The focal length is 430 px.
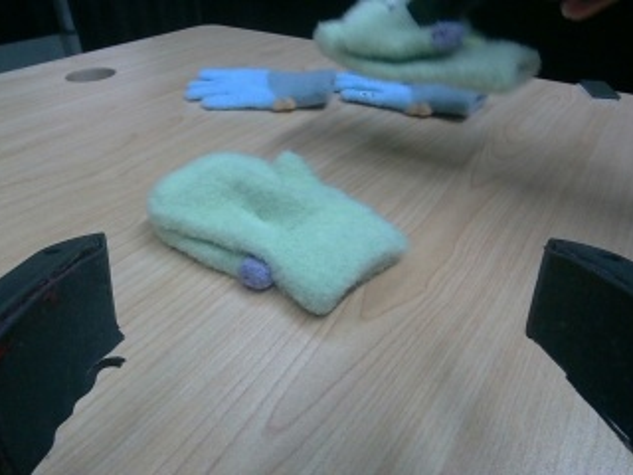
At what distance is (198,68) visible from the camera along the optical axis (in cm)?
44.8

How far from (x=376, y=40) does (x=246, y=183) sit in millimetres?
112

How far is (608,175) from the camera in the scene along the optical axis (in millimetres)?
281

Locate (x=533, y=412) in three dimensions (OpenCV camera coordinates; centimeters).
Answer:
(7.0, 5.7, 14.5)

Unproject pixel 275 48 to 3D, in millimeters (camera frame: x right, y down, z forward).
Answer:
(-50, -229, 517)

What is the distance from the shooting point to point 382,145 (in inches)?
11.97

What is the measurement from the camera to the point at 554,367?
0.160 meters

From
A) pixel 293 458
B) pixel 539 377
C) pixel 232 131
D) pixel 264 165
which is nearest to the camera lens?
pixel 293 458

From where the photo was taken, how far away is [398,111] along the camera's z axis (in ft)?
1.169

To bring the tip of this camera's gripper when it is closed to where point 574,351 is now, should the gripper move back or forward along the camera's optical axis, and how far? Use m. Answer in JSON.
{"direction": "back", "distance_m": 0.031}

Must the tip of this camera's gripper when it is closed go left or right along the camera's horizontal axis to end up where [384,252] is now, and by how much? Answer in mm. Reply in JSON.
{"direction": "right", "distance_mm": 29}

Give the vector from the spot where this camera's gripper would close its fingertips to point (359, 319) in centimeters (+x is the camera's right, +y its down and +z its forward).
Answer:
(1.6, 2.5, 5.9)

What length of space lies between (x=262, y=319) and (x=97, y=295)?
0.093m

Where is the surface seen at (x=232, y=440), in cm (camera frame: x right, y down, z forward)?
(-2.6, 6.2, 13.0)

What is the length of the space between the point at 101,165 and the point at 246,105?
129 mm

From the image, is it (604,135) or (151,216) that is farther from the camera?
(604,135)

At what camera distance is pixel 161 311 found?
0.560 feet

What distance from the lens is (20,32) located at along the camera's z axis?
148.7cm

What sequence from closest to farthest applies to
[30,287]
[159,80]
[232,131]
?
[30,287] → [232,131] → [159,80]

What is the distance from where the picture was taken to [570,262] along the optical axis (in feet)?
0.272

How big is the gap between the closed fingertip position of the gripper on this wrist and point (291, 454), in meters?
0.059

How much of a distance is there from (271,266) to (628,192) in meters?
0.220

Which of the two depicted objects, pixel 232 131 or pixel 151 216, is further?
pixel 232 131

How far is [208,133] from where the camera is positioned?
1.026 feet

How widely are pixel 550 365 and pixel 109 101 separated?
372 mm

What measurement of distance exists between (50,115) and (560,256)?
37.9cm

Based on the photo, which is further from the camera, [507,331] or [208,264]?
[208,264]
